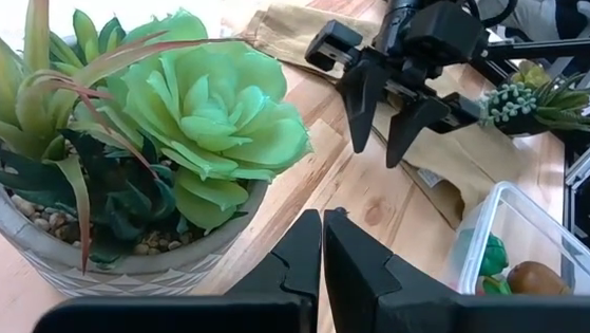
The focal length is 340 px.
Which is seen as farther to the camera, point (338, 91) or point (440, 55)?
point (338, 91)

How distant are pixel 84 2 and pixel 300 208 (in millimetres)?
269

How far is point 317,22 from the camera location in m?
0.466

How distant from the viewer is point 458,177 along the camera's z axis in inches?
16.22

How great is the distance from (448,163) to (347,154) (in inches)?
5.72

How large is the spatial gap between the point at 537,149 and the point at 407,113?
0.374 metres

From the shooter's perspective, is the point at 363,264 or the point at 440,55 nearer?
the point at 363,264

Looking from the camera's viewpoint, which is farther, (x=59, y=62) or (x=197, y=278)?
(x=197, y=278)

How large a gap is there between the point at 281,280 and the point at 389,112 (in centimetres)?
41.1

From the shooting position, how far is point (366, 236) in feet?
0.279

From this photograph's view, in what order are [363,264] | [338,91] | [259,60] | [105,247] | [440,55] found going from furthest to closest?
[338,91] > [440,55] > [259,60] > [105,247] > [363,264]

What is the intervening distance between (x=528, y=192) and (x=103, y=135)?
55.1cm

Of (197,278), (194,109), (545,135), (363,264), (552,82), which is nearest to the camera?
(363,264)

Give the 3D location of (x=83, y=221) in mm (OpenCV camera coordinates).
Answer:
(-65, 17, 105)

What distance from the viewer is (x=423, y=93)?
0.328 m

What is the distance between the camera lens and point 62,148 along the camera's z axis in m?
0.117

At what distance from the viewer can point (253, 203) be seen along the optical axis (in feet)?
0.526

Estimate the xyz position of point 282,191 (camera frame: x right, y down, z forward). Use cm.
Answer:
(-1.2, 2.4, 32.3)

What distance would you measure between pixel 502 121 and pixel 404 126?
11.02 inches

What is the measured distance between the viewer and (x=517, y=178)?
19.49 inches

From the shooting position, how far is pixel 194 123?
0.136 m

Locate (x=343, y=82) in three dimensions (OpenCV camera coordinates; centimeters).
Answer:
(4.8, -8.3, 34.0)

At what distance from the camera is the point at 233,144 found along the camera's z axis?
0.144 m
